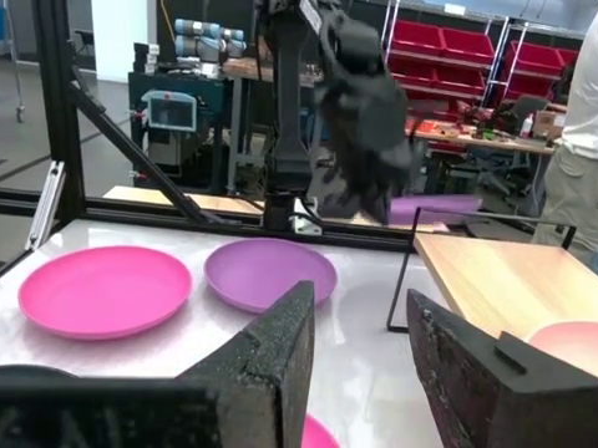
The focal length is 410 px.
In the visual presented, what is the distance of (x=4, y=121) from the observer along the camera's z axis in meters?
3.823

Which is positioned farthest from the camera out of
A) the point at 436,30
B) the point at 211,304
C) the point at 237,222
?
the point at 436,30

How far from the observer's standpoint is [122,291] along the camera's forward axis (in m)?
0.535

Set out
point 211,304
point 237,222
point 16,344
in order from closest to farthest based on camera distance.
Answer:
point 16,344 → point 211,304 → point 237,222

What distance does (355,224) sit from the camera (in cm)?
79.6

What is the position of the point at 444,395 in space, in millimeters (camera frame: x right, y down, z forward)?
(29, 34, 78)

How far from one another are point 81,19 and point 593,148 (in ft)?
16.825

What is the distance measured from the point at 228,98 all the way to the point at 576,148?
6.441ft

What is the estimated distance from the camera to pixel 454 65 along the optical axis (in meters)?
3.865

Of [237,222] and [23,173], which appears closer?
[237,222]

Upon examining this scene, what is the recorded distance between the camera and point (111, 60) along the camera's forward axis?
15.497ft

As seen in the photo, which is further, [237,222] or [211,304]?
[237,222]

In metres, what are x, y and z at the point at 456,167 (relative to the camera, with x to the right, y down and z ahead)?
(1.189, -0.427, 3.004)

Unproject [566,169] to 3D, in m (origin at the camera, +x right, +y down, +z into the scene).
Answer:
(0.924, -0.187, 1.354)

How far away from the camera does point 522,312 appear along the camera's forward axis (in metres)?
0.350

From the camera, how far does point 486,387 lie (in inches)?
2.39

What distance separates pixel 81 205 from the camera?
70.7 cm

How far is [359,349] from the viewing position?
49.9 cm

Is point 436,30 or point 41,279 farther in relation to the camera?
point 436,30

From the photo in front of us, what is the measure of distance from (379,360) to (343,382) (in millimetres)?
62

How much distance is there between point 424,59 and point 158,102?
2.617 m

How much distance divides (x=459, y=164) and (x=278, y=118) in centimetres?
270.7

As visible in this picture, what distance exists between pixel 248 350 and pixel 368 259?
0.653 m
